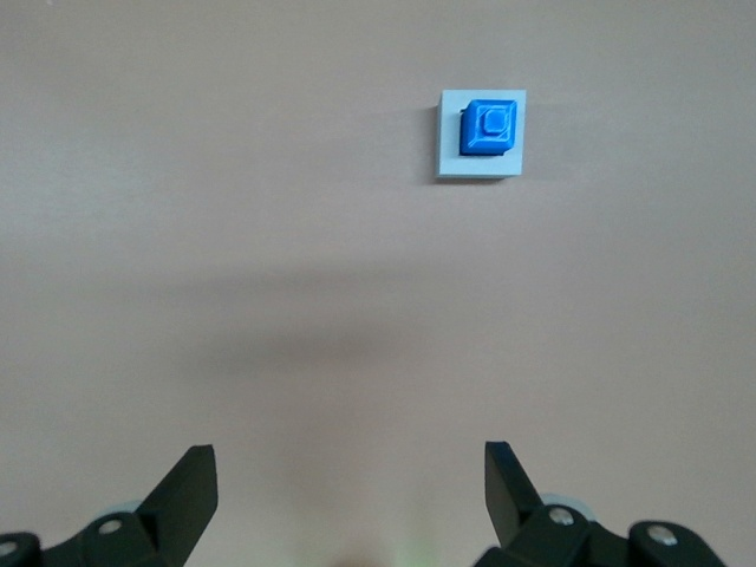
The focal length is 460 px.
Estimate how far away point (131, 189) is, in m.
0.606
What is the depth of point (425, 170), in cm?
58.5
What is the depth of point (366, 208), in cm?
59.6
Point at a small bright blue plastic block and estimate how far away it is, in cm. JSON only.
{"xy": [489, 121], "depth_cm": 44.0}
